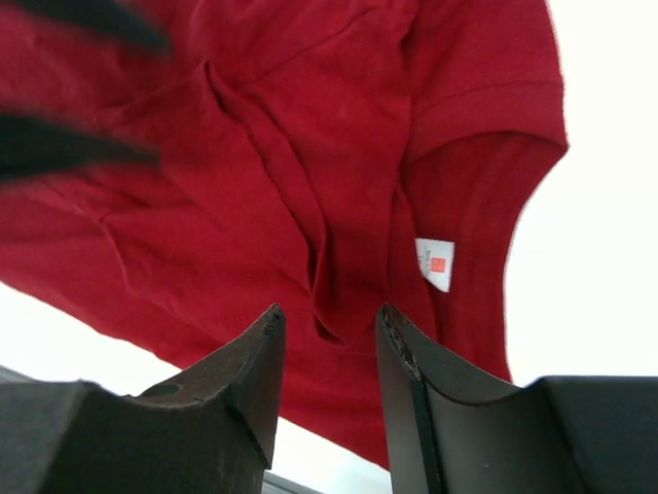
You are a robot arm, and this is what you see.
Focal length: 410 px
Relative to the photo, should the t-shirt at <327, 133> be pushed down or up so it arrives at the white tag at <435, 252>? Down
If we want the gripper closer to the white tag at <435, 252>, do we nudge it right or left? Right
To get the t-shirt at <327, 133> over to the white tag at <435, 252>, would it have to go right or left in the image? Right
